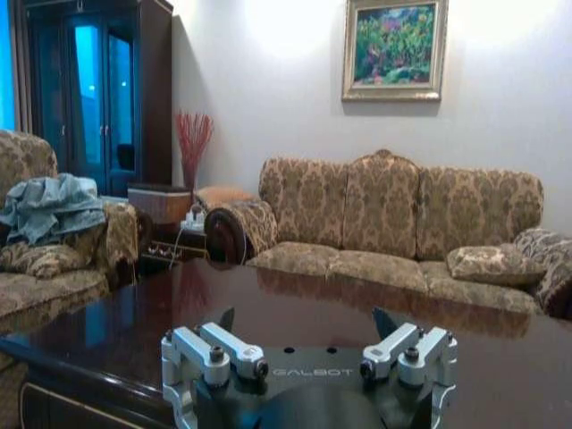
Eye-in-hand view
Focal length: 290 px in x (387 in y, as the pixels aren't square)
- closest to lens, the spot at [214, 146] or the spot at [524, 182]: spot at [524, 182]
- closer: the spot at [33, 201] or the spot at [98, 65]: spot at [33, 201]
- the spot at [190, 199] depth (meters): 2.52
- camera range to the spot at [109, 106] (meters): 2.88
